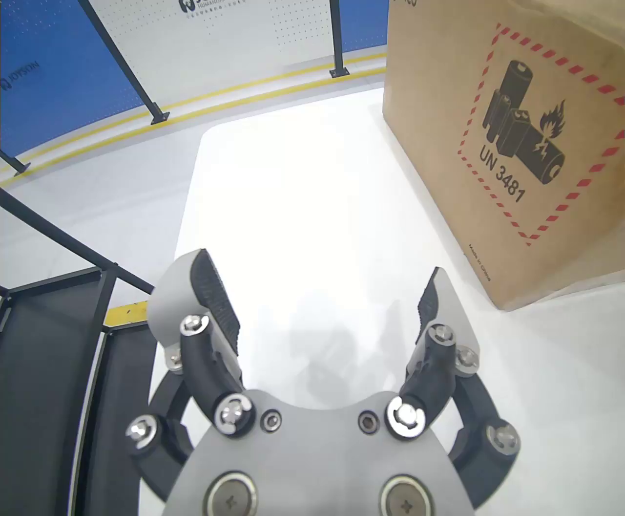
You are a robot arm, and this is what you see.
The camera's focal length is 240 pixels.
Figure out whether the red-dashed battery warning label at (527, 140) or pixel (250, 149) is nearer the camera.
The red-dashed battery warning label at (527, 140) is closer to the camera.
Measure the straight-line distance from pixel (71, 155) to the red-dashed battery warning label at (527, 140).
Straight line: 268 centimeters.
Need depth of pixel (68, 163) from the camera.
Roughly 165 centimeters from the viewpoint.
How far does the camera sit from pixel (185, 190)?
The camera is 125 centimeters from pixel (185, 190).
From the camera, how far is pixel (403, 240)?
That's 23 centimeters.
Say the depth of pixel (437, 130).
Roughly 21 centimeters from the viewpoint.
